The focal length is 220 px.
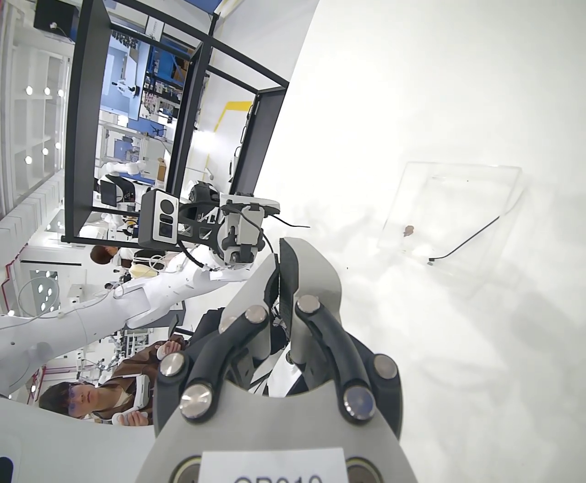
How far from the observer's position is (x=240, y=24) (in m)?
2.860

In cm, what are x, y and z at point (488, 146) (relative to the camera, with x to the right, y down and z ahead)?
(20.1, -9.7, 19.3)

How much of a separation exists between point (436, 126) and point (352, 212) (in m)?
0.145

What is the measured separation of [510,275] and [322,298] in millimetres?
199

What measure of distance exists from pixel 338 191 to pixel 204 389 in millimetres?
333

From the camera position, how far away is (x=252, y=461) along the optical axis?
0.181ft

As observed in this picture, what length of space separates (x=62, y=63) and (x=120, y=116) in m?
1.396

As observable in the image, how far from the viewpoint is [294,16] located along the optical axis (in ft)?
5.620

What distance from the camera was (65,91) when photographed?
3.490 meters

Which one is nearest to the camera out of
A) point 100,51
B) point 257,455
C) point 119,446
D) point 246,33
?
point 257,455

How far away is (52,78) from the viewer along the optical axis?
3.292m

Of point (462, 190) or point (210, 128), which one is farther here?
point (210, 128)

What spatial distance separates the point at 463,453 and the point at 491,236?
0.205 m

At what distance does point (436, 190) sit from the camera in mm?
230

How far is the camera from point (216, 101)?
3165 mm

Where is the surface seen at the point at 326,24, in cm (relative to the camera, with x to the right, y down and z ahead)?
(9.3, -44.8, 40.4)

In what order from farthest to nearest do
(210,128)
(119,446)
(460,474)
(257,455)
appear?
1. (210,128)
2. (119,446)
3. (460,474)
4. (257,455)

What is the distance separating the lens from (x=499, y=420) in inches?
6.73

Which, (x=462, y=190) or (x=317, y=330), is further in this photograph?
(x=462, y=190)

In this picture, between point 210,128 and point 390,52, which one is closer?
point 390,52

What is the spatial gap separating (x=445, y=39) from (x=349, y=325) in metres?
0.384

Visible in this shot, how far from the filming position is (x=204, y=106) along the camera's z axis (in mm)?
3620

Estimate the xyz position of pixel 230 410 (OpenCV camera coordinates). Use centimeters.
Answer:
(-1.4, 4.6, 6.2)
